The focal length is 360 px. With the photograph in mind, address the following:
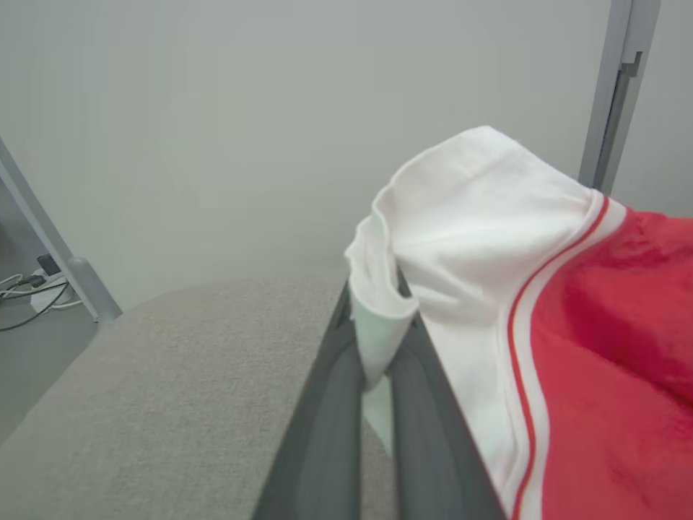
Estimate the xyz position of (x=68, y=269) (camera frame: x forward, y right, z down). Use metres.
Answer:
(0.776, -0.574, 0.018)

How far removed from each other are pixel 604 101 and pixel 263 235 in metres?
0.604

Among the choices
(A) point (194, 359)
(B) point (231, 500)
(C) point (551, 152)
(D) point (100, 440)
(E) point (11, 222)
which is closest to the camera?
(B) point (231, 500)

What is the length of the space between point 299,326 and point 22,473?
207 millimetres

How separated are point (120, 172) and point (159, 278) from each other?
232mm

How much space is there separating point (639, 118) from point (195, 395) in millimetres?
672

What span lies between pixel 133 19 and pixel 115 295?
565 millimetres

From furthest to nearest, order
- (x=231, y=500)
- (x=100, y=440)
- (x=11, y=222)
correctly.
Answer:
(x=11, y=222), (x=100, y=440), (x=231, y=500)

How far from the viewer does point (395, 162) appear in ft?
1.841

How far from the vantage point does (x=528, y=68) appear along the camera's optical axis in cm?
46.3

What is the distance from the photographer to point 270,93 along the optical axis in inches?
20.85

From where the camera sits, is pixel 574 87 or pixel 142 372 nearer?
pixel 142 372

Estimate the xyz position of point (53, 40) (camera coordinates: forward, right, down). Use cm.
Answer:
(52.1, -42.3, -31.8)

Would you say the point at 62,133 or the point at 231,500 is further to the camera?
the point at 62,133

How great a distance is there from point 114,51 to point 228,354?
500 mm

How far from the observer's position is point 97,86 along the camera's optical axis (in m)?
0.554

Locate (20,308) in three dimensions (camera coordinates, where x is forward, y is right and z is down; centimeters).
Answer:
(111.2, -96.3, 14.2)

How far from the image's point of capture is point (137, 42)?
51.1 centimetres

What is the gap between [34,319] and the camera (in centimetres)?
105.4

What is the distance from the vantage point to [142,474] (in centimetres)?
22.4

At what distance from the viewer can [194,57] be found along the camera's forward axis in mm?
514

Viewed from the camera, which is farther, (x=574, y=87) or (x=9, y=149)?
(x=9, y=149)

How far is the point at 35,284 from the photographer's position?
114.3cm
